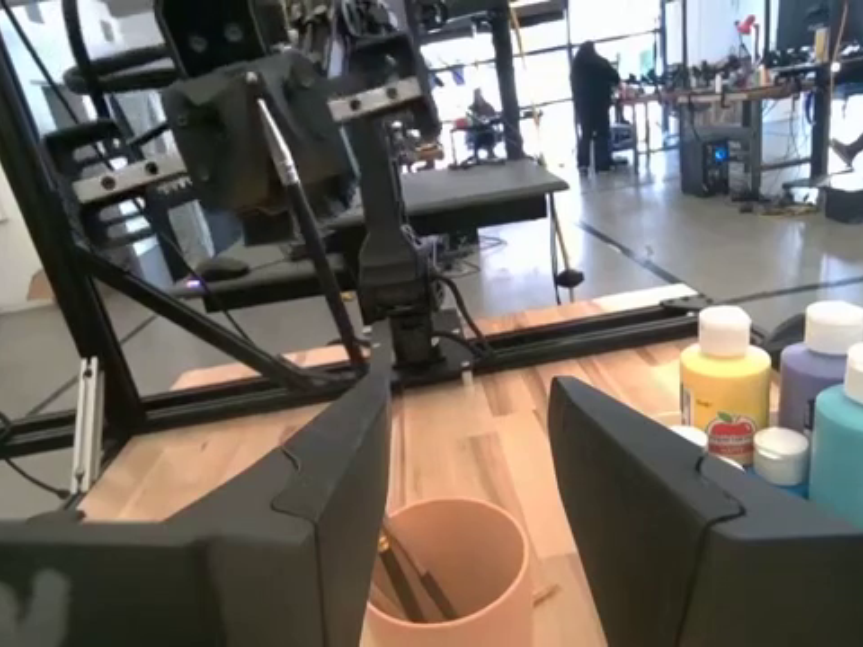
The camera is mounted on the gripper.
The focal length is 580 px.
Operator: Say how far the tool tip is from the tan cup at (466,540). Measure in centimetres. Return JSON.
Robot: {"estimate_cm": 19.7}
